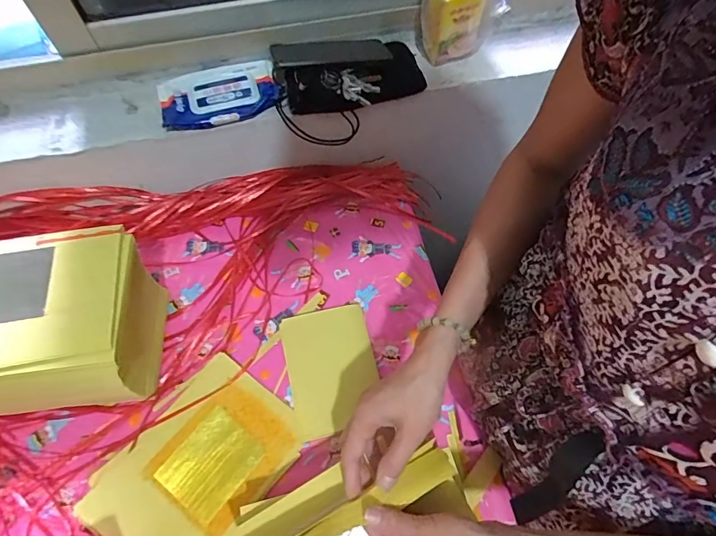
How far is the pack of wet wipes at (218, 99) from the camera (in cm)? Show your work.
Endpoints: (160, 111), (277, 85)
True span ≈ 17.3 cm
Span in the image = √((277 − 160)² + (111 − 85)²) = 120 px
Focal length ≈ 430 px
Depth = focal length × true span / span in the image = 430 × 17.3 / 120 = 62.0 cm
